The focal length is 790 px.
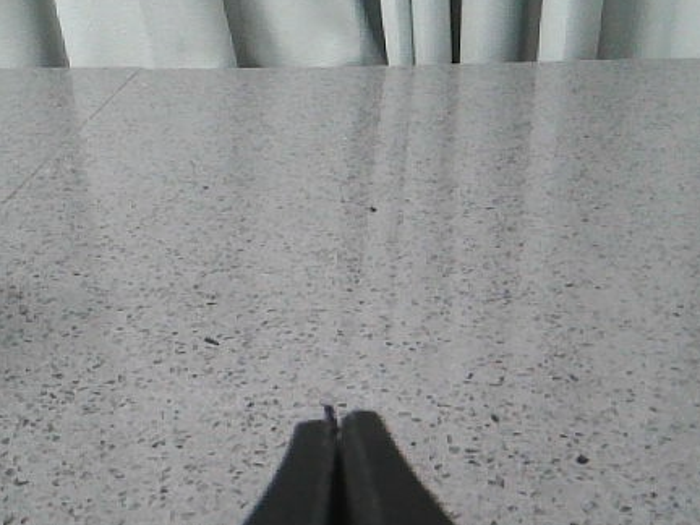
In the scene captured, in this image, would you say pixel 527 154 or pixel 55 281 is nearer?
pixel 55 281

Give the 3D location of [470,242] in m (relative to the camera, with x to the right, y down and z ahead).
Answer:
(0.051, -0.009, 0.337)

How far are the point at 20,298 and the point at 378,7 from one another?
40.6cm

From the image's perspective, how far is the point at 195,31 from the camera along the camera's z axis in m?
0.598

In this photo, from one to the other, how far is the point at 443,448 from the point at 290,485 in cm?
14.2

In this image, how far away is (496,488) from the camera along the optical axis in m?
0.212

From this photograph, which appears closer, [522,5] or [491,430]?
[491,430]

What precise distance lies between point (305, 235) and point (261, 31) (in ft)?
1.099

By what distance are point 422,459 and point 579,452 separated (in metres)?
0.044

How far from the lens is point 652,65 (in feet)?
1.844

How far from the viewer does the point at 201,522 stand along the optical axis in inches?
8.05

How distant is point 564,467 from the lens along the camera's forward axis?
0.218 m

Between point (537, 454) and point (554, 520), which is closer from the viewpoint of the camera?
point (554, 520)

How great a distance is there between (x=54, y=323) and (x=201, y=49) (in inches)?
14.37

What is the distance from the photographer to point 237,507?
0.685ft

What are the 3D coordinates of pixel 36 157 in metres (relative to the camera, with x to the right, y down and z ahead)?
(-0.174, -0.058, 0.439)

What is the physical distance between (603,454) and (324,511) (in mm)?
157

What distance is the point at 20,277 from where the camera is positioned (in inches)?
12.60

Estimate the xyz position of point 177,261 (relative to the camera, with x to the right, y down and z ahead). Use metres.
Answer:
(-0.072, 0.000, 0.330)

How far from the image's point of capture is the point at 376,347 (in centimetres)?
27.0

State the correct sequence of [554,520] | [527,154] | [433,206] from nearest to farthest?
[554,520]
[433,206]
[527,154]

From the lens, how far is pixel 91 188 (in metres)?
0.401

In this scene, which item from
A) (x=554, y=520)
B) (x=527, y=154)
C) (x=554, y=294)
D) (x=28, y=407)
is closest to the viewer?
(x=554, y=520)
